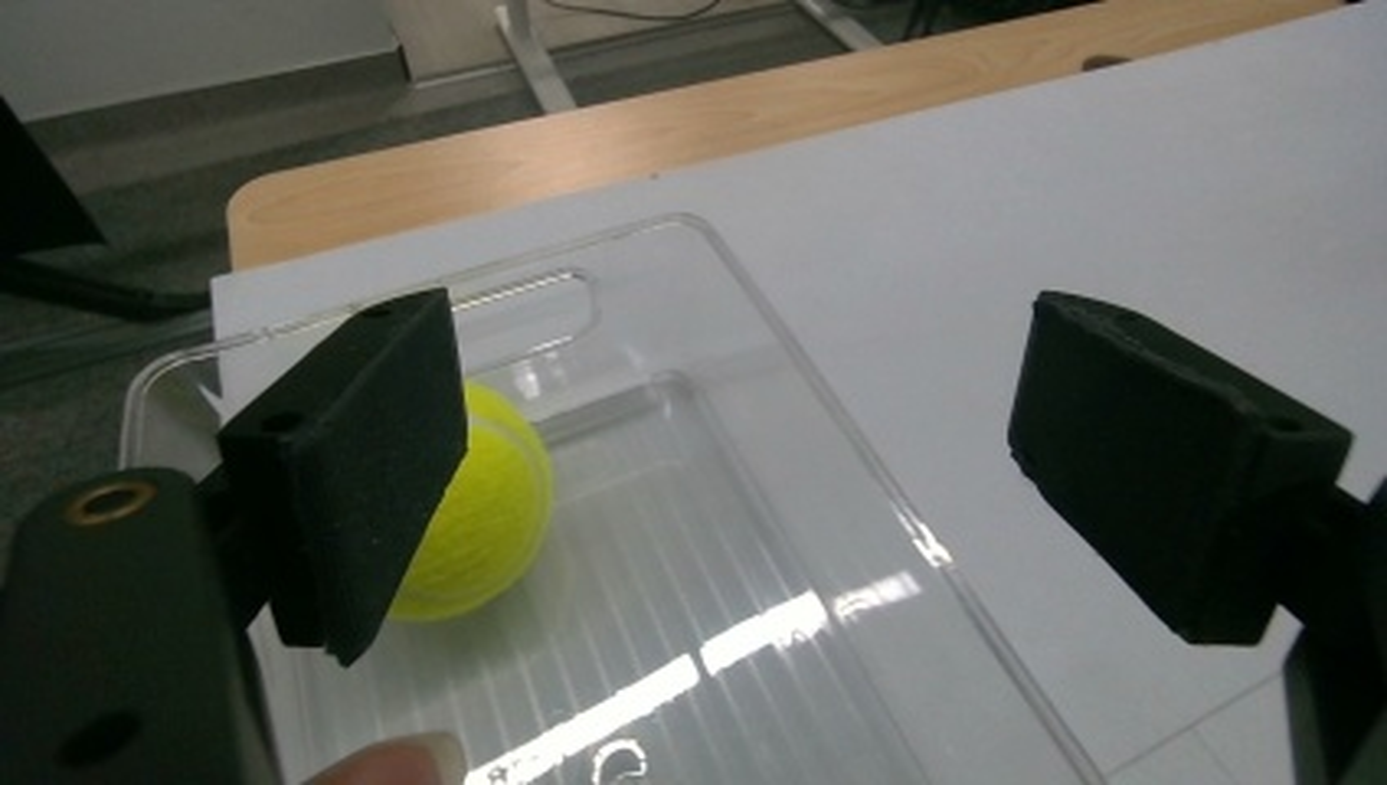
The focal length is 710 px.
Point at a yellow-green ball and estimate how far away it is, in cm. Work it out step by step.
Position in the image: (475, 498)
Edges: (453, 616), (520, 414)
Size in pixels = sqrt((520 - 453)^2 + (616 - 414)^2) = 213 px
Real size: about 5.6 cm
Depth = focal length * real size / size in pixels = 710 * 5.6 / 213 = 18.7 cm
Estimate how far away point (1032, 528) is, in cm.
24.2
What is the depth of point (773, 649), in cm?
21.2
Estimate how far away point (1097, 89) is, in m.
0.42
